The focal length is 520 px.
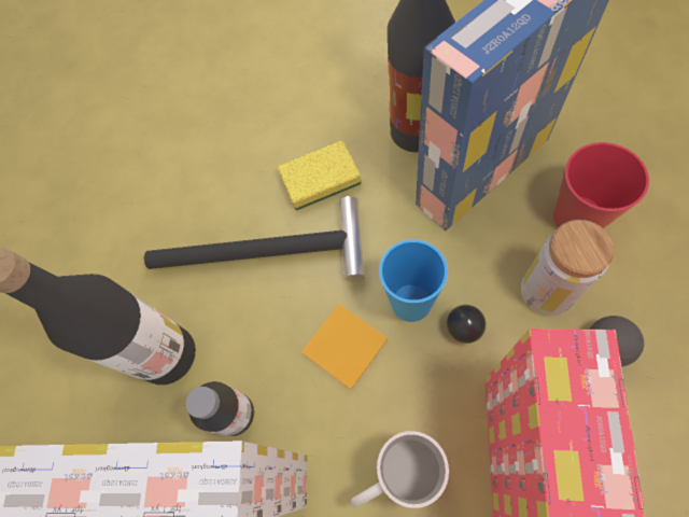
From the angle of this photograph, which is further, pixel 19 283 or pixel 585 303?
pixel 585 303

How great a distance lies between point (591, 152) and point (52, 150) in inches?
30.04

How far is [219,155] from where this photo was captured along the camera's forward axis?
765 millimetres

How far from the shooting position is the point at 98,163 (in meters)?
0.78

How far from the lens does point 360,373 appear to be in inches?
24.35

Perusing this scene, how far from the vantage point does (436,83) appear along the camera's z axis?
0.47 meters

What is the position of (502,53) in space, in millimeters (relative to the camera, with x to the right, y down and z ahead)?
(131, -170, 431)

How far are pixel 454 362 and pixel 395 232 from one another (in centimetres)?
18.5

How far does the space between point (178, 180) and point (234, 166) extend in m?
0.08

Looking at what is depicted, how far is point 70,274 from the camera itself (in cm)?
71.4

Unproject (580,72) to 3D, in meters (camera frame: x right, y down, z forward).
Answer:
(0.344, -0.270, 0.757)

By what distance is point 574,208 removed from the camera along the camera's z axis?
595 mm

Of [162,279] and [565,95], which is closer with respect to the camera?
[565,95]

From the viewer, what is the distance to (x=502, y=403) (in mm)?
500

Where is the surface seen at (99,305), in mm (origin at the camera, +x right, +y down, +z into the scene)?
(-217, 41, 461)

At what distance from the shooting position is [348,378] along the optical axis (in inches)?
24.31

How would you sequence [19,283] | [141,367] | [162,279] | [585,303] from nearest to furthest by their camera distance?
[19,283], [141,367], [585,303], [162,279]

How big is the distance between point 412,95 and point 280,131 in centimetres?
22.9

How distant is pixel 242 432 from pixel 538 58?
19.92 inches

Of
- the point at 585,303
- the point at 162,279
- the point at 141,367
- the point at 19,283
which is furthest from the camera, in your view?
the point at 162,279

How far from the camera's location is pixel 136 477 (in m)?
0.35

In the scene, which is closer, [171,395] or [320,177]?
[171,395]

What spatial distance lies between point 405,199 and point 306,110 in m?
0.21
